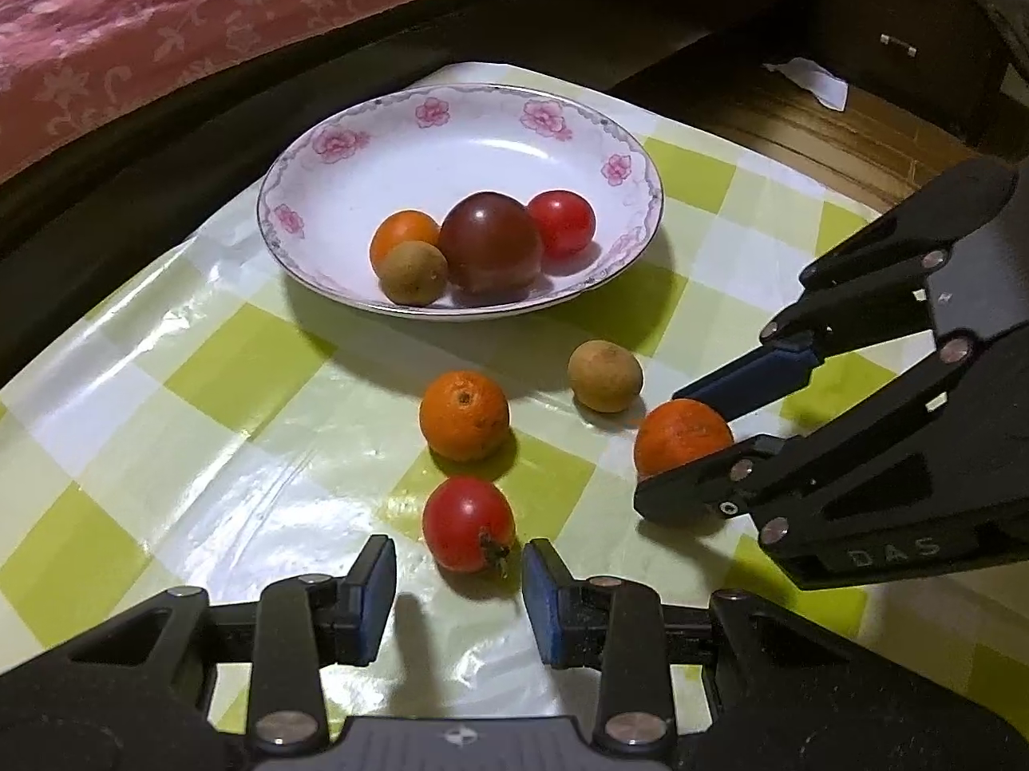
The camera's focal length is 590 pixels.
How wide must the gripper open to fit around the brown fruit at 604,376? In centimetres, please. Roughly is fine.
Just about 3 centimetres.
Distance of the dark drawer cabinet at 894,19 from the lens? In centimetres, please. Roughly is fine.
Estimated at 83 centimetres.
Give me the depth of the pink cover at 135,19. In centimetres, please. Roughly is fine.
The pink cover at 135,19 sits about 21 centimetres away.
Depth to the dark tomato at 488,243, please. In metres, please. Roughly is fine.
Around 0.21 metres.
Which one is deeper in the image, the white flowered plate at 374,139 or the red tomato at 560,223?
The white flowered plate is further.
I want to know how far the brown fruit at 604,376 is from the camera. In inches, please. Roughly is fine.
Depth: 8 inches.
